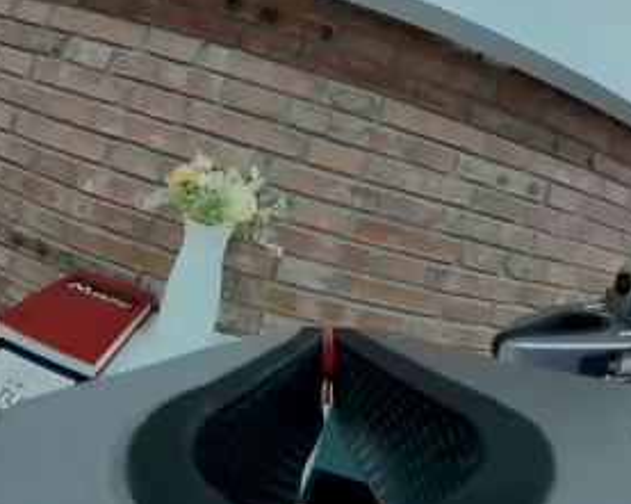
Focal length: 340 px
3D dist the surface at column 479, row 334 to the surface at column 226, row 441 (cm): 79.2
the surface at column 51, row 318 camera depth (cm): 46.1
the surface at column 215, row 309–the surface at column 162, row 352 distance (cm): 11.0
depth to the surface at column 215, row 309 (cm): 56.5
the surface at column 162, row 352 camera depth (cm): 54.1
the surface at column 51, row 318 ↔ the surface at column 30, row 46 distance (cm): 55.0
